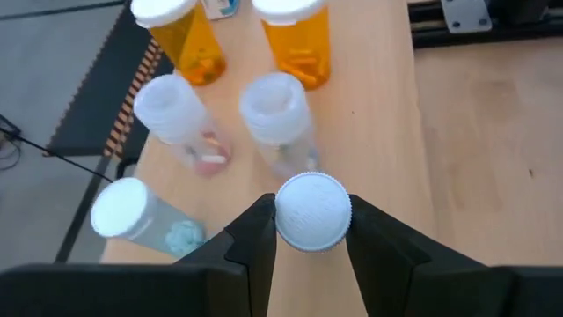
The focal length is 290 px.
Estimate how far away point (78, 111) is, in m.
1.77
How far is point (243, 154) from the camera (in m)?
0.19
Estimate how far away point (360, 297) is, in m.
0.14
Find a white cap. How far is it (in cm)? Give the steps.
Position in the image: (313, 205)
Edge pixels: (313, 172), (313, 251)
Apparent size = 251 - 172 = 79 px
Actual size ≈ 2.5 cm
Depth = focal length * actual size / apparent size = 290 * 2.5 / 79 = 9.2 cm
